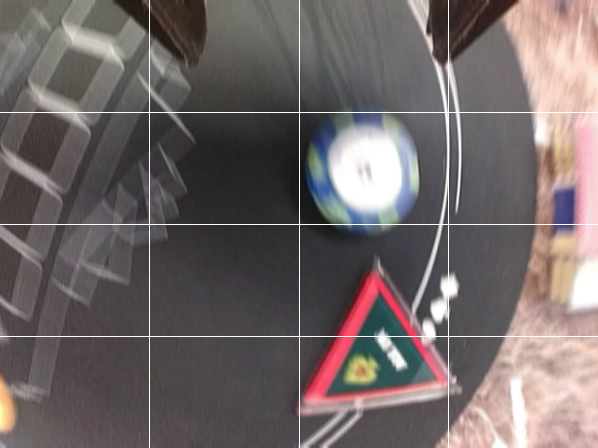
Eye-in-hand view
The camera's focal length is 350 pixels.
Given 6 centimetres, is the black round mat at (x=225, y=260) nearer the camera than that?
Nope.

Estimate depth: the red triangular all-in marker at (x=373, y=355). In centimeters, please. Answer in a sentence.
I'd estimate 13.7 centimetres.

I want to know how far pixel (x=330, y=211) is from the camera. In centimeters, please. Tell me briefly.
13.0 centimetres, roughly.

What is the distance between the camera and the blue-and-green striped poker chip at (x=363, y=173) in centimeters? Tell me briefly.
About 12.7 centimetres from the camera.

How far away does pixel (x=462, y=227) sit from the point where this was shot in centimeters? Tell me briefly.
Approximately 14.1 centimetres.

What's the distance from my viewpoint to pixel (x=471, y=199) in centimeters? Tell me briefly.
Roughly 14.1 centimetres from the viewpoint.

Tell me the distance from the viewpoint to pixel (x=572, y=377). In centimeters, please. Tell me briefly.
14.2 centimetres.

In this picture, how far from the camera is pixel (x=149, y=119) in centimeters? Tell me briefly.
Looks like 14.2 centimetres.

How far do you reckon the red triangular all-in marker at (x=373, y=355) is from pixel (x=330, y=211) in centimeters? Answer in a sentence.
It's about 6.2 centimetres.

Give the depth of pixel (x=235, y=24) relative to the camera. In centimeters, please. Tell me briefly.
Roughly 14.3 centimetres.

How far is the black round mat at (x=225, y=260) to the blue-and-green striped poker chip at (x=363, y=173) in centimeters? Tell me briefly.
Around 6.4 centimetres, point to point.

